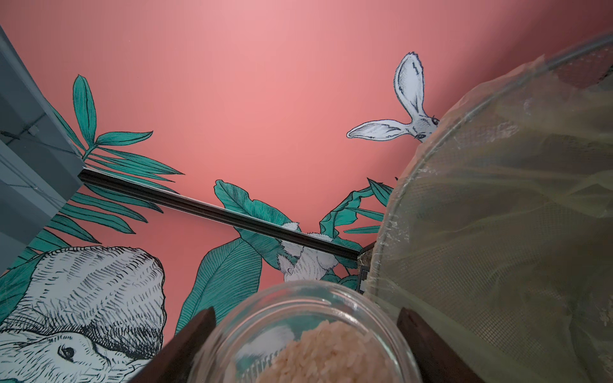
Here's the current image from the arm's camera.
left or right from the jaws to the bag-lined bin @ 497,214 = right
the bag-lined bin @ 497,214 forward offset from the fingertips along the tool axis (mm) = 117
